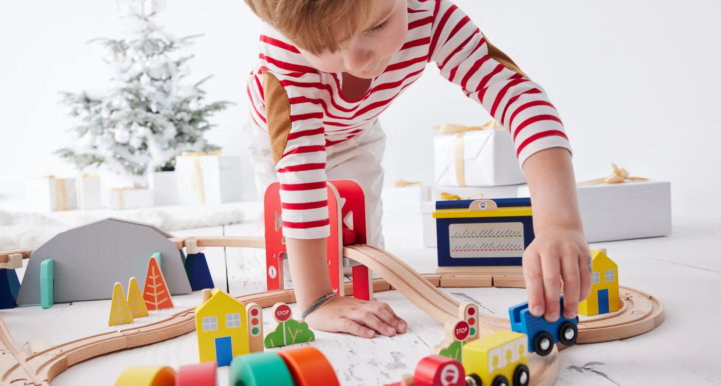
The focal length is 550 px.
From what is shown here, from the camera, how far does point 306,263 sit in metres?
0.68

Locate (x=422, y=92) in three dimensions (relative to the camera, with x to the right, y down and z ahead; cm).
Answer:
(33, -53, 292)

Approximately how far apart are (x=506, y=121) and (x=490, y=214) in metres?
0.31

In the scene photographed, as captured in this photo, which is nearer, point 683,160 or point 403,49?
point 403,49

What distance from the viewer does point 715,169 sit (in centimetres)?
171

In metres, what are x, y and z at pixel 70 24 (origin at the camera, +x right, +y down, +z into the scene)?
(-1.81, -1.05, 3.45)

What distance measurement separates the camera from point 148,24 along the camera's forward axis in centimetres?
292

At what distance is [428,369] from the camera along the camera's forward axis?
0.34 meters

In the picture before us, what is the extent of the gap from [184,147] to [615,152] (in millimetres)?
2124

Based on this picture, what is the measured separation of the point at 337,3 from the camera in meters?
0.46

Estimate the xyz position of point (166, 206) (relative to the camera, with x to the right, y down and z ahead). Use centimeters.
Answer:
(-95, 7, 272)

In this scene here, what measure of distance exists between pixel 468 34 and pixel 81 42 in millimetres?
3388

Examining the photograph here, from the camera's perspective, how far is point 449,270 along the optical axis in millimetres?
960

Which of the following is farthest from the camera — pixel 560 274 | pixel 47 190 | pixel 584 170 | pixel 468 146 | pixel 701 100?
pixel 47 190

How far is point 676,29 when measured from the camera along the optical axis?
5.82 ft

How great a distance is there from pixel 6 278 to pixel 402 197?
1578mm

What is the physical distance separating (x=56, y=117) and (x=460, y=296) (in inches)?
132

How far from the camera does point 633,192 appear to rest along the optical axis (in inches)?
50.8

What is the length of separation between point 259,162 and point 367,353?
2.15 ft

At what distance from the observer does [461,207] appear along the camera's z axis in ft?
3.20

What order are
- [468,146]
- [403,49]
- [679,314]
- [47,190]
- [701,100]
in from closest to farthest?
1. [679,314]
2. [403,49]
3. [468,146]
4. [701,100]
5. [47,190]

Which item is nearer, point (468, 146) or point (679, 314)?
point (679, 314)

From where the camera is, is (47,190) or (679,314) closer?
(679,314)
